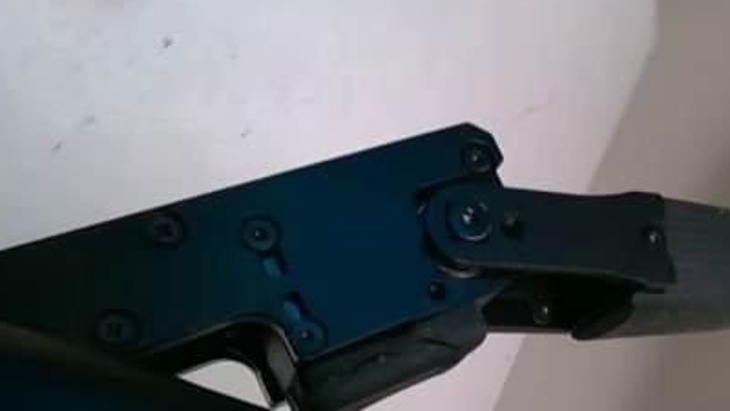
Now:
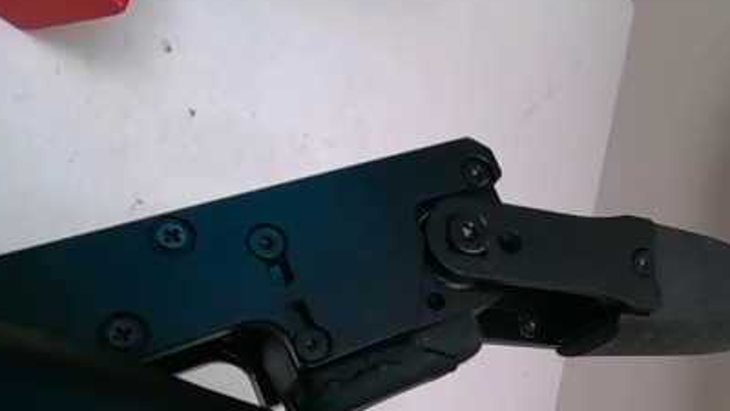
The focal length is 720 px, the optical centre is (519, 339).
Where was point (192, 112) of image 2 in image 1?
[167, 42]
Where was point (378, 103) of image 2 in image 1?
[369, 72]
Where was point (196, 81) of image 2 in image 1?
[178, 11]
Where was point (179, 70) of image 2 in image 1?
out of view
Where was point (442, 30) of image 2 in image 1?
[452, 13]
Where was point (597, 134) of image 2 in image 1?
[594, 148]
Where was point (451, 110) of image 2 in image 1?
[445, 94]
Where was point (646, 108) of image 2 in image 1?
[648, 133]
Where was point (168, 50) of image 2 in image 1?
out of view
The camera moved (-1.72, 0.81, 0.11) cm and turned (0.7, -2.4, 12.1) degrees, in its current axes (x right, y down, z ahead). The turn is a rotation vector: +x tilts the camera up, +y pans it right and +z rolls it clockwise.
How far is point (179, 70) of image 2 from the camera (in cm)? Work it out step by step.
In image 1: out of view, so can't triangulate
Estimated depth ≈ 28.7 cm
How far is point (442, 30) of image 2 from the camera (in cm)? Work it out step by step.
In image 1: (452, 13)
Lens distortion: small
Without the rotation = (452, 13) rotated by (-0.7, 2.4, -12.1) degrees = (417, 43)
Shift in x = 417 - 442 = -25 px
Pixels from centre = 417 - 519 = -102 px
Depth = (focal length · move right - pixels from centre · move ahead) / shift = (720 · (-1.72) - (-102) · 0.11) / (-25) = (-1238.4 - (-11.22)) / (-25) = -1227.18 / (-25) = 49.1 cm
